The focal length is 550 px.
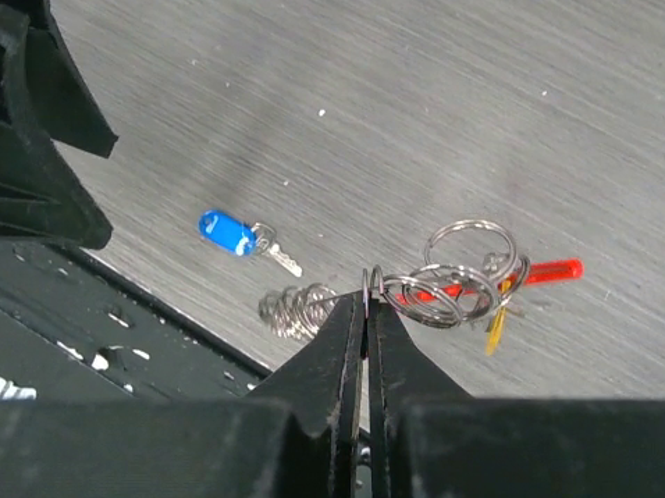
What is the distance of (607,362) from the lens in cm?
38.3

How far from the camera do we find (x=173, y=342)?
16.80 inches

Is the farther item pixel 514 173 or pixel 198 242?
pixel 198 242

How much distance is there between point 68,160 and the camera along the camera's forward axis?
0.453 m

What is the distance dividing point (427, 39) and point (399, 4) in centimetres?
3.7

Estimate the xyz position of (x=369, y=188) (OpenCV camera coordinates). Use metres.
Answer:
(0.029, -0.046, 0.419)

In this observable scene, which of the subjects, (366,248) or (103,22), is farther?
(103,22)

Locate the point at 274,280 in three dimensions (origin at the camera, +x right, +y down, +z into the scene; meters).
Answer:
(-0.044, 0.024, 0.421)

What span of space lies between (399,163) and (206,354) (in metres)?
0.207

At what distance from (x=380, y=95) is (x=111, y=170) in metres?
0.222

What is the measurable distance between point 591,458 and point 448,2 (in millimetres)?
452

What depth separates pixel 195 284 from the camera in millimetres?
429

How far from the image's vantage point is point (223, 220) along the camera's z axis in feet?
1.398

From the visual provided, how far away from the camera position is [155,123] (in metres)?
0.446

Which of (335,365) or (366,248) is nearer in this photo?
(335,365)

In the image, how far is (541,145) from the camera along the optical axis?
0.404 m

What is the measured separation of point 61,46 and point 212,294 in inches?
7.95

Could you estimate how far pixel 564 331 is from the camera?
0.389 metres

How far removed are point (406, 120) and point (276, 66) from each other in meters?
0.114

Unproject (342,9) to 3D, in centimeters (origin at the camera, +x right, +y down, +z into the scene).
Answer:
(0.9, -19.2, 43.5)

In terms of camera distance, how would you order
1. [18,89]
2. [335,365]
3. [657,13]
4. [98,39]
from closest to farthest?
[335,365] → [18,89] → [657,13] → [98,39]

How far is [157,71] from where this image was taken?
45.0 cm

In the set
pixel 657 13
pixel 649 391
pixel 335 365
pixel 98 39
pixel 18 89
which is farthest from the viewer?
pixel 98 39
